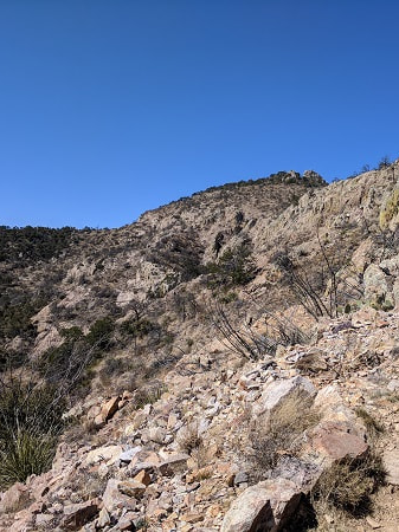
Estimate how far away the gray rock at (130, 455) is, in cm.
432.8
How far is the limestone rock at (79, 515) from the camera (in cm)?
341.6
